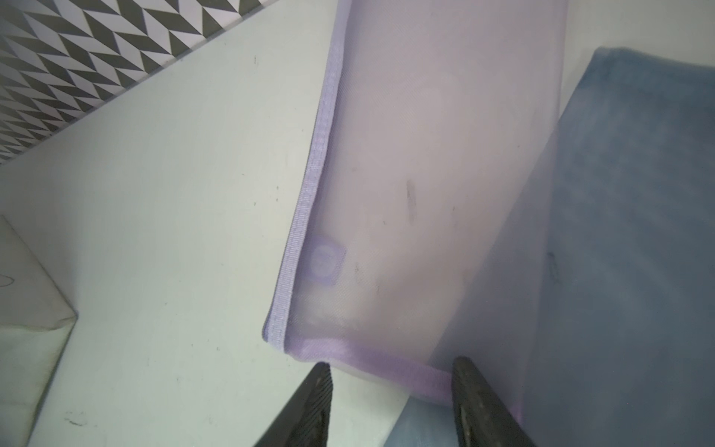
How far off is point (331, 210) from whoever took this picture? approximately 0.140 m
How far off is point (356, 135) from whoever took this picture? approximately 0.142 m
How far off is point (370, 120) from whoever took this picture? approximately 0.140 m
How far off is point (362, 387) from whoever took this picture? approximately 0.112 m
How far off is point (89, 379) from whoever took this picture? approximately 0.203 m
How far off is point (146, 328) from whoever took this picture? approximately 0.187 m
